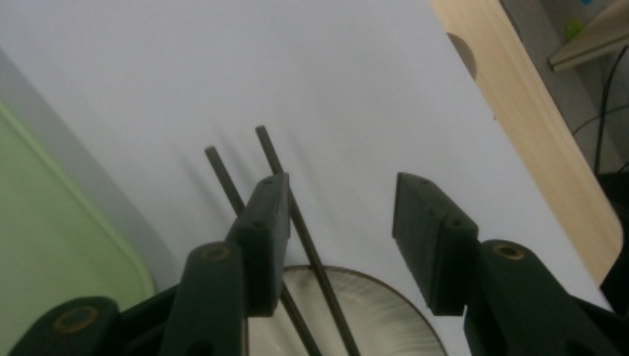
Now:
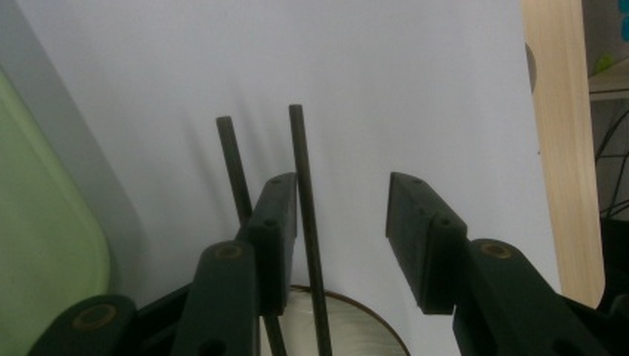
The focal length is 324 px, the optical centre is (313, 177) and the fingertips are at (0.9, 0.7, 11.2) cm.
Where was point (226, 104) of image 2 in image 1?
[210, 139]
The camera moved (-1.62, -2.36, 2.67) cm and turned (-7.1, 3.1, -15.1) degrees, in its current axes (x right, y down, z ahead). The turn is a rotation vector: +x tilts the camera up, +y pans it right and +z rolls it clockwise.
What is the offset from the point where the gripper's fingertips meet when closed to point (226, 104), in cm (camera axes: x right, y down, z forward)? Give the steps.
Match in image 1: (210, 139)
Lens distortion: small
With the camera's turn undone = (210, 139) rotated by (7.1, -3.1, 15.1) degrees = (207, 67)
Shift in y = 67 - 104 = -37 px
Pixels from centre = 67 - 177 = -110 px
Depth = (focal length × move down - pixels from centre × move ahead) / shift = (324 × (-2.36) - (-110) × 2.67) / (-37) = (-764.64 - (-293.7)) / (-37) = -470.94 / (-37) = 12.7 cm
Right of the camera = (x - centre x) × depth / focal length = (226 - 313) × 12.7 / 324 = -3.4 cm
Down from the camera = (y - centre y) × depth / focal length = (104 - 177) × 12.7 / 324 = -2.9 cm
Offset = (right, down, depth) - fingertips = (-3.4, -2.9, 12.7) - (0.9, 0.7, 11.2) = (-4.3, -3.6, 1.5) cm
Between the fingers? no
